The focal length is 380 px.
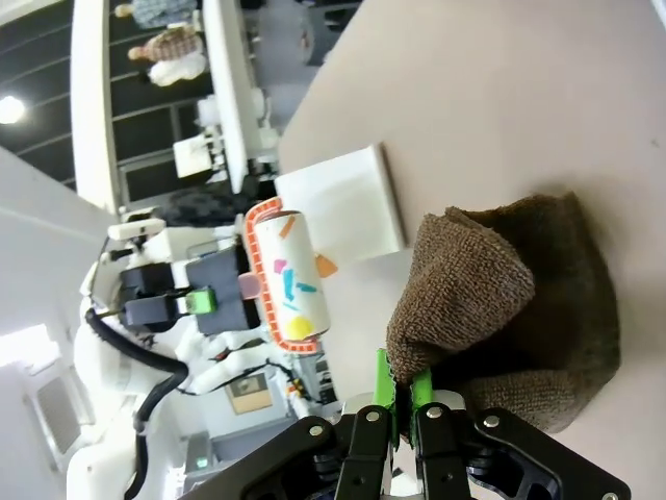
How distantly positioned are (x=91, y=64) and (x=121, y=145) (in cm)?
162.8

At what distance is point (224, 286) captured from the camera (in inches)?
13.73

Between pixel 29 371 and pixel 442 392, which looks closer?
pixel 442 392

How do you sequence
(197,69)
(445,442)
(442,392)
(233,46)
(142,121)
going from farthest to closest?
(142,121) → (197,69) → (233,46) → (442,392) → (445,442)

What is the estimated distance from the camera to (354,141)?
1.330ft

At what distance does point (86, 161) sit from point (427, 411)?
652.7 centimetres

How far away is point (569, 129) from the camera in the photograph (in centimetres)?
15.6

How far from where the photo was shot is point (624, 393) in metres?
0.15

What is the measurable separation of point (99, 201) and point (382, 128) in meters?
6.07

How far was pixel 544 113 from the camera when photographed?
0.17 meters

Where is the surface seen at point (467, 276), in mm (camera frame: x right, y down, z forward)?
(46, 5, 118)

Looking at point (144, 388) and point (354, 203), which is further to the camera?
point (144, 388)

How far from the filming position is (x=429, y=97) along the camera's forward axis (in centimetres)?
26.1

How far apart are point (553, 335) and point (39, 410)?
3.00m

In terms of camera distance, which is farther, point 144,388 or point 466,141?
point 144,388

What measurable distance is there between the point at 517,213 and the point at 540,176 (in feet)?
0.17

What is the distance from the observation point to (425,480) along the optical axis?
2.90 inches

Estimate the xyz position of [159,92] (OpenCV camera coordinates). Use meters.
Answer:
(-2.815, -2.840, 5.516)

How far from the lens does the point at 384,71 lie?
0.31 meters

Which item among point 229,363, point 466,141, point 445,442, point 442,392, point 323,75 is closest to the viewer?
point 445,442

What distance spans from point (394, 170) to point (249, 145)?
121.6 centimetres

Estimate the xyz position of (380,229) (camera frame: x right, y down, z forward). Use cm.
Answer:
(4.9, -3.0, 34.9)

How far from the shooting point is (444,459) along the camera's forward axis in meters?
0.08
